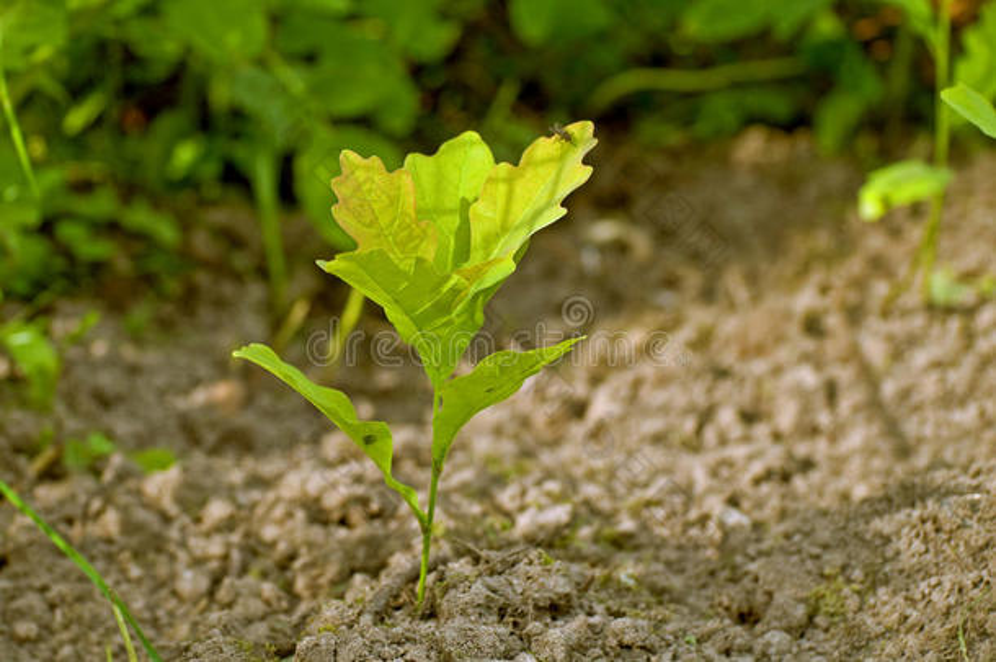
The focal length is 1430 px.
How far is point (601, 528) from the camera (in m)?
0.464
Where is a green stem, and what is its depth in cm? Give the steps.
Pixel: (693, 79)
Opposite edges: (591, 93), (805, 66)
Size in the image = √((805 − 591)² + (93 − 66)²) = 216 px
Actual size ≈ 11.3 cm
Distance from the camera = focal length × actual size / size in the image = 1430 × 11.3 / 216 = 74.8 cm
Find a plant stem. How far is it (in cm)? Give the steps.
Pixel: (428, 518)
Opposite edges: (420, 603), (438, 394)
Size in the image = √((438 − 420)² + (603 − 394)²) = 210 px
Actual size ≈ 5.9 cm
Distance from the camera = focal length × actual size / size in the image = 1430 × 5.9 / 210 = 40.2 cm
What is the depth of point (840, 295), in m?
0.609
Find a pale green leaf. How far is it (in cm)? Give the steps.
Pixel: (423, 303)
Opposite edges: (319, 262), (479, 327)
Size in the image = √((479 − 319)² + (327 − 262)²) = 173 px
Actual size ≈ 4.6 cm
Distance from the camera = focal length × actual size / size in the image = 1430 × 4.6 / 173 = 38.0 cm
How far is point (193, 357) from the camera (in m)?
0.591
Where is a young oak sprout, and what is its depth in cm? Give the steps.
Pixel: (441, 278)
Opposite edges: (418, 599), (487, 147)
Size in the image = √((487 − 418)² + (599 − 147)²) = 457 px
Actual size ≈ 12.2 cm
Distance from the camera = focal length × actual size / size in the image = 1430 × 12.2 / 457 = 38.2 cm
